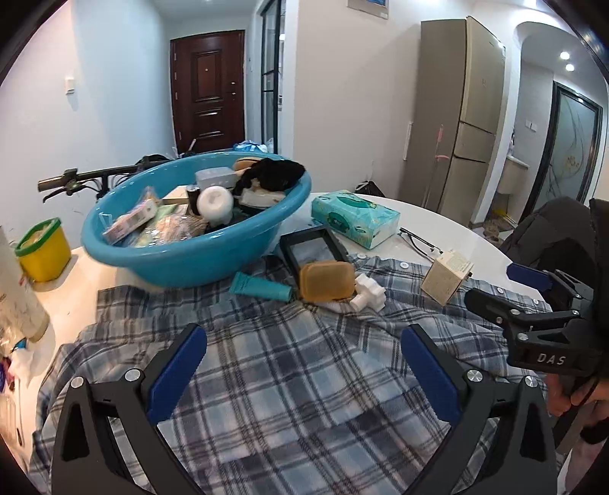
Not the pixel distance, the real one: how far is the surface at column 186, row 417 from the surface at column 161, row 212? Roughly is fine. 25 centimetres
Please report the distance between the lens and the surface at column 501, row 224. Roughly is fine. 196 centimetres
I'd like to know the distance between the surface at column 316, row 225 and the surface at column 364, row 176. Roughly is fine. 147 centimetres
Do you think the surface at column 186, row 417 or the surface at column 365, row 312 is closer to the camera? The surface at column 186, row 417
